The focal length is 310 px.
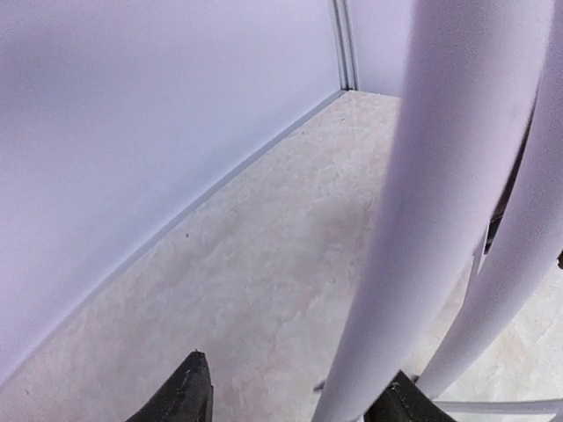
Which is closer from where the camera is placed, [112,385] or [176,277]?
[112,385]

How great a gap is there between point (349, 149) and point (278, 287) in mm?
249

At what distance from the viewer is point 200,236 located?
37.3cm

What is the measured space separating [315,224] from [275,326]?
5.08 inches

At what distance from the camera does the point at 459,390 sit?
0.598ft

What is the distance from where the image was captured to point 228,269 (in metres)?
0.324

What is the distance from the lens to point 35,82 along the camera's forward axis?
0.761ft

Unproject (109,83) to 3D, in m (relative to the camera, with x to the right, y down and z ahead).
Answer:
(-0.199, -0.148, 0.300)

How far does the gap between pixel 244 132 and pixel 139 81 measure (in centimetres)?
20.2

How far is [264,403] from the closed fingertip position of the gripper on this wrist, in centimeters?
15.5

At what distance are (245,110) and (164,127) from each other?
148mm

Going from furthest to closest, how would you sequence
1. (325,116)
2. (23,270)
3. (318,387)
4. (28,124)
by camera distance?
1. (325,116)
2. (23,270)
3. (28,124)
4. (318,387)

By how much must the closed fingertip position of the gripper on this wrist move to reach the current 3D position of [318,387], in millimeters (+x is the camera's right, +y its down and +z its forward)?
(27, 86, 120)

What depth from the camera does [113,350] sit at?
268 mm

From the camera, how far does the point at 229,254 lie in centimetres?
34.1

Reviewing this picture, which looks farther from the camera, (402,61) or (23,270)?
(402,61)

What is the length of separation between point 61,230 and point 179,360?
0.686 feet

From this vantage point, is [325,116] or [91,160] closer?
[91,160]

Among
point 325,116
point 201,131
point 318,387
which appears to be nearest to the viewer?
point 318,387

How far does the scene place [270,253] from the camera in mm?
330

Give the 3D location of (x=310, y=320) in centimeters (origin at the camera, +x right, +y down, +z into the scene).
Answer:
(2.4, 9.6, 26.2)

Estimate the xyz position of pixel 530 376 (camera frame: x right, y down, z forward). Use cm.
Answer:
(19.9, 13.2, 16.7)

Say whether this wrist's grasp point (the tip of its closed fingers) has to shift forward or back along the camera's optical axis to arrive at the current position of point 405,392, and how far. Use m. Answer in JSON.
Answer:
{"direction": "back", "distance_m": 0.030}

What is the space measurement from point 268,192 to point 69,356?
325 mm

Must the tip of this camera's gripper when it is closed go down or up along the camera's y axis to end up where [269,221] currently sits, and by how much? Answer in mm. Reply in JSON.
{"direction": "up", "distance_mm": 39}

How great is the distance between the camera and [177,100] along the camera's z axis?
0.379 metres

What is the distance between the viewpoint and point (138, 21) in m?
0.296
